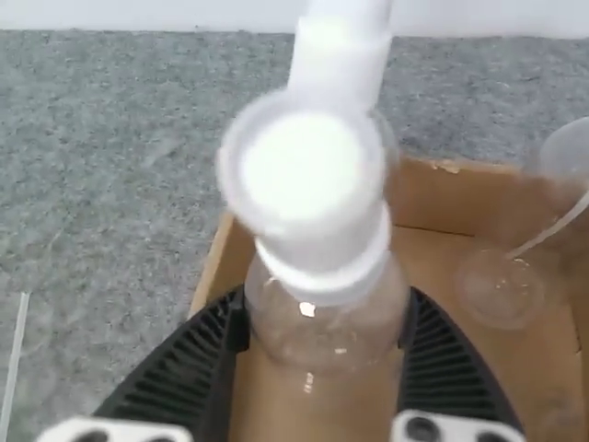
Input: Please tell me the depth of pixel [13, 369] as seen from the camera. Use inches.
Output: That's 7.3 inches.
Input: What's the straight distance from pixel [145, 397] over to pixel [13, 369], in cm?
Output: Around 14.8 centimeters.
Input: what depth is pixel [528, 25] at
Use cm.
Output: Depth: 27.8 centimeters.
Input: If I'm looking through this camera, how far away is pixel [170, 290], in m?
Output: I'd say 0.200 meters.
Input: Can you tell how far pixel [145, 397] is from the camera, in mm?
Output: It's 79 millimeters away.
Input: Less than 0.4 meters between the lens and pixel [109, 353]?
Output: yes
